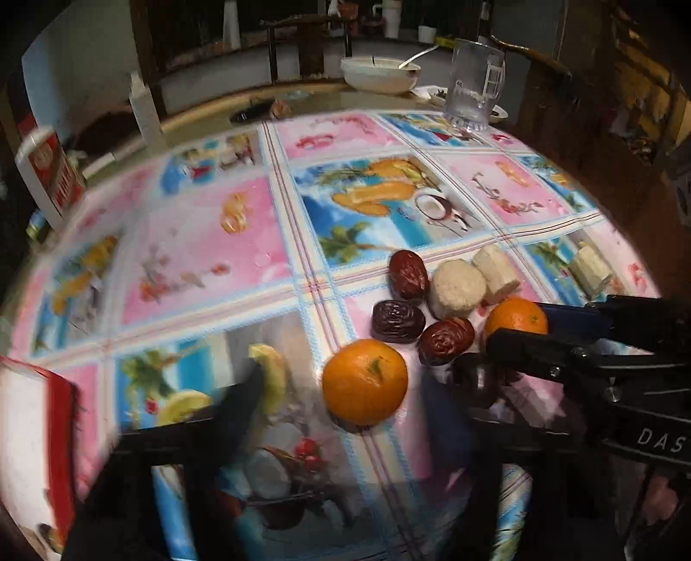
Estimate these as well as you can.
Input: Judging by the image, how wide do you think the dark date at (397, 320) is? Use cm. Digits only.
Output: 2.7
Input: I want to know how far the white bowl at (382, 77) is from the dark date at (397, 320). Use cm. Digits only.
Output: 52.4
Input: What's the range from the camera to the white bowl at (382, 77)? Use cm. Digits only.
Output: 39.9
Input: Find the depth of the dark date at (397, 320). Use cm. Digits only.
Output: 12.4
